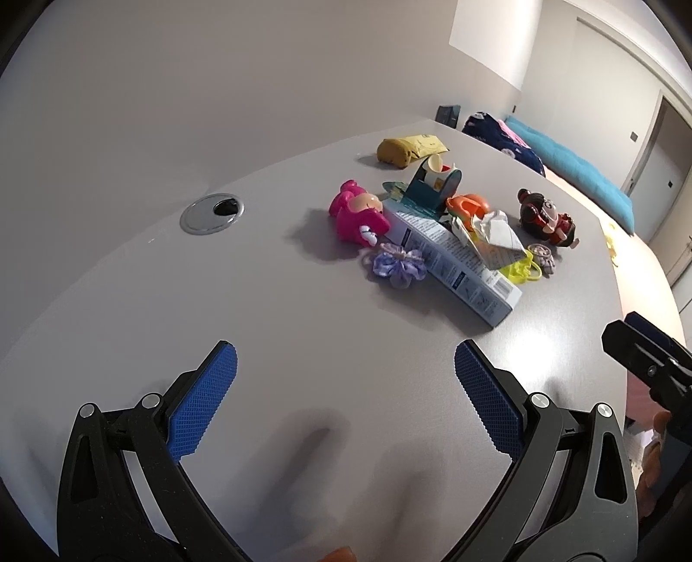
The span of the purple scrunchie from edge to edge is 4cm.
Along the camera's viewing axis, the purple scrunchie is 20cm out.
